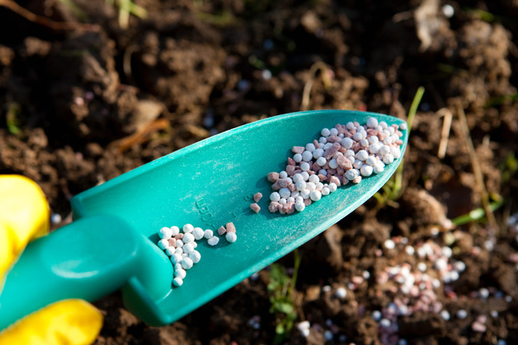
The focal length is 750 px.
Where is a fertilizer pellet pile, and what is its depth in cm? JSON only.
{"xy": [332, 164], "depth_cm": 36.4}
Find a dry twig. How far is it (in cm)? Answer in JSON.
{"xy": [477, 170], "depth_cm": 43.4}
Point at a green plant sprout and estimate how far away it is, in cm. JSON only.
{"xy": [397, 178], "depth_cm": 40.7}
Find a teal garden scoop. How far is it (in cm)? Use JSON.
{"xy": [178, 202], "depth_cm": 35.7}
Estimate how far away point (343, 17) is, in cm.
46.6
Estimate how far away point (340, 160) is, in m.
0.36
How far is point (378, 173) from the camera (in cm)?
36.2
